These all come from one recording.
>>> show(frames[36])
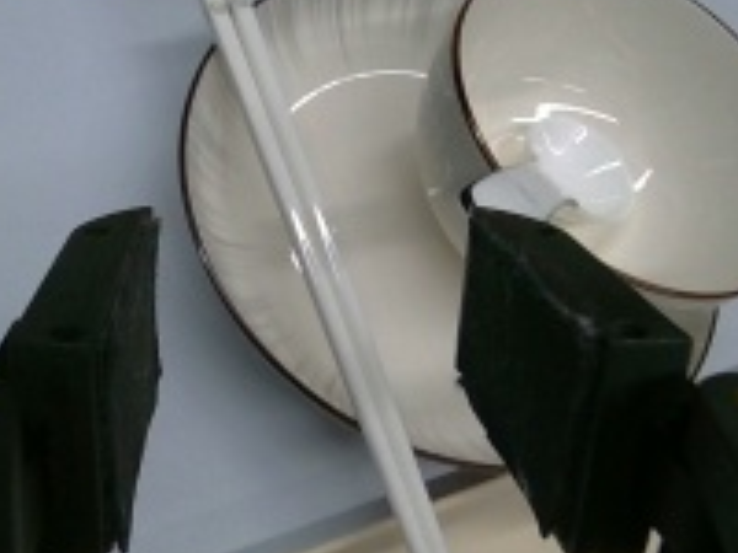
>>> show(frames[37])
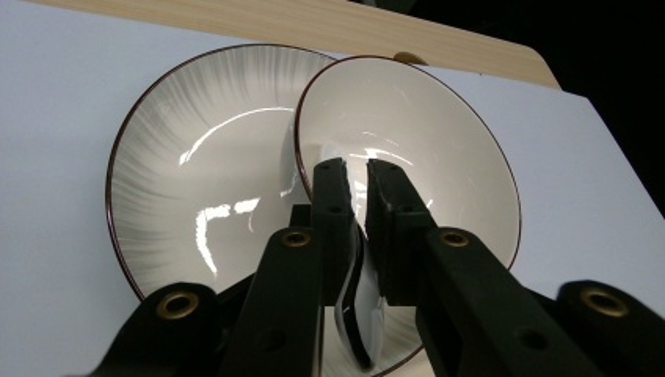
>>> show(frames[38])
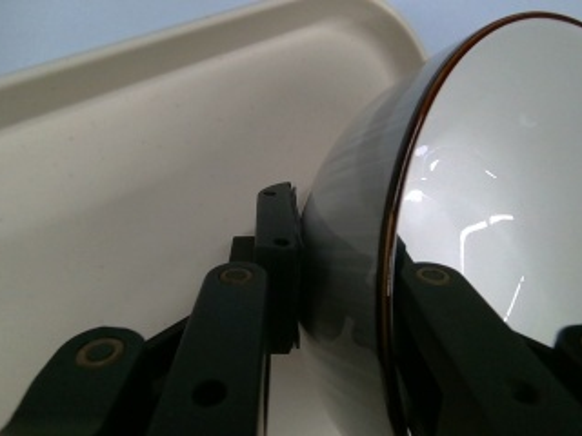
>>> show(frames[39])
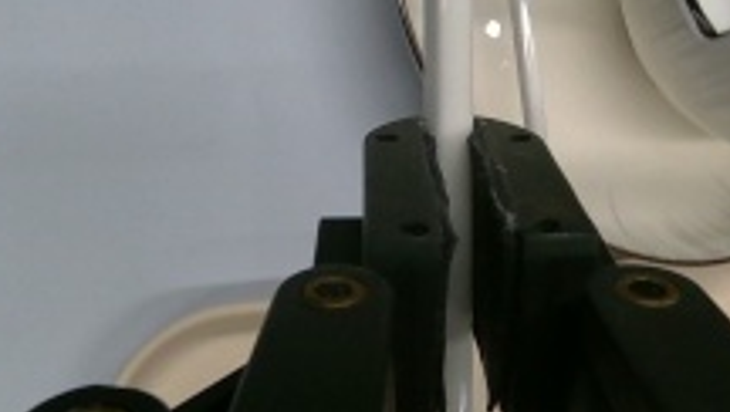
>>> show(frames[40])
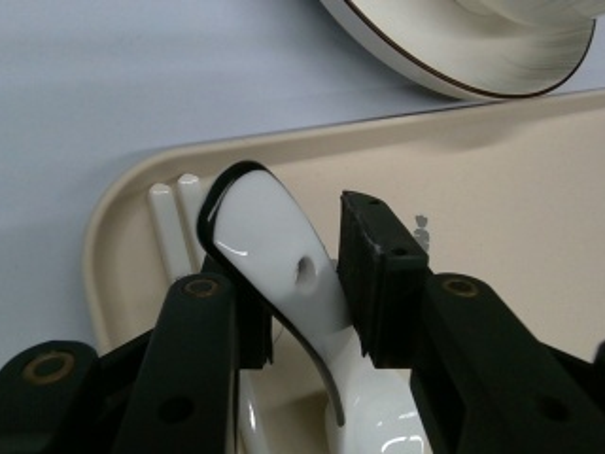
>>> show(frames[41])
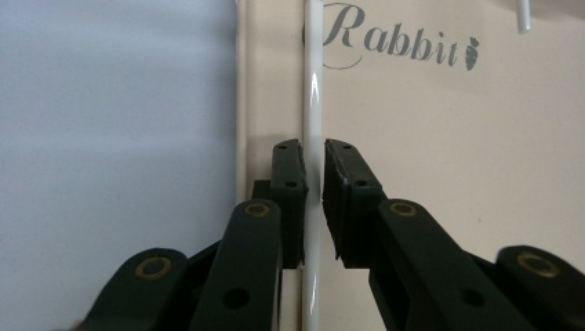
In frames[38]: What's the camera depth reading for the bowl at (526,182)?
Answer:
about 0.140 meters
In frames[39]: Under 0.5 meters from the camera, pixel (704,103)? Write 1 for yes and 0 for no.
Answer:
1
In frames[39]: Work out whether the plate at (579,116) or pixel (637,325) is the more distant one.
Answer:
the plate at (579,116)
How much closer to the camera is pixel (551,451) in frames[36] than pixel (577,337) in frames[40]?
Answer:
0.116 meters
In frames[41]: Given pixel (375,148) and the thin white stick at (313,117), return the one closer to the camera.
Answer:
the thin white stick at (313,117)
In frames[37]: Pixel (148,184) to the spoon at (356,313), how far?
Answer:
about 0.118 meters
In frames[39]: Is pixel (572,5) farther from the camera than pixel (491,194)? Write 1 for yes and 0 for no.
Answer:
1
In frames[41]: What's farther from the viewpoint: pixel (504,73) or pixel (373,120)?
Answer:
pixel (504,73)
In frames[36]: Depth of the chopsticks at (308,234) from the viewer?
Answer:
about 0.226 meters
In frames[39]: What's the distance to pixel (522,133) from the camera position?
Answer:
about 0.103 meters
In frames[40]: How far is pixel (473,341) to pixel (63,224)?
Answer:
about 0.111 meters
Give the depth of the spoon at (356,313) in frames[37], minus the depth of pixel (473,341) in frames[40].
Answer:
0.025 meters
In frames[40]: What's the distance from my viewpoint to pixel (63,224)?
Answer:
about 0.116 meters
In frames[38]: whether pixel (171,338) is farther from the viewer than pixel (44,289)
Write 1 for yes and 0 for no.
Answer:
0
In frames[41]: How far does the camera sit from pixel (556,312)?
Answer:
about 0.047 meters
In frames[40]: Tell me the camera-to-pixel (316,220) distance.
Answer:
about 0.148 meters
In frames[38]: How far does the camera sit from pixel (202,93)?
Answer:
about 0.118 meters
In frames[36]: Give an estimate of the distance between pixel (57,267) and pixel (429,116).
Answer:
about 0.161 meters
